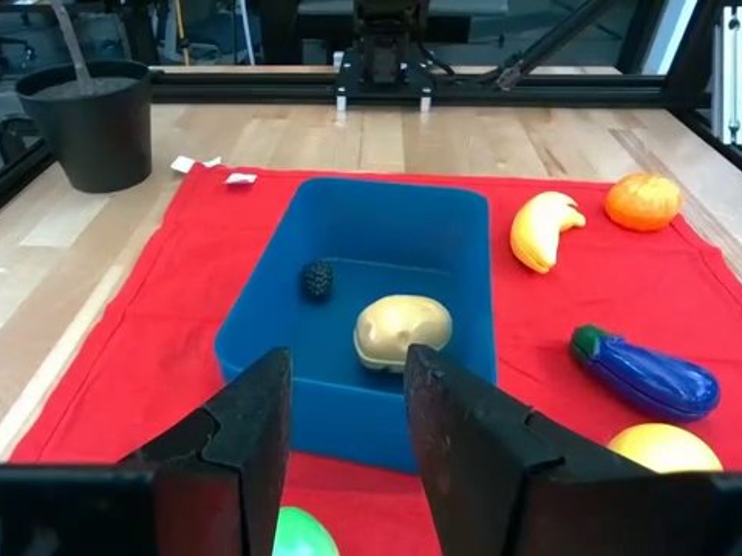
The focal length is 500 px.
What's the left-right separation from the fingertips to the red cloth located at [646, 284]? -> right 22.9 cm
How far must you still advance to be level with the dark berry? -> ~23.3 cm
how far ahead along the gripper direction is the red cloth -> ~23.3 cm
From the jaws, how far left or right is the dark berry? -> left 0.3 cm
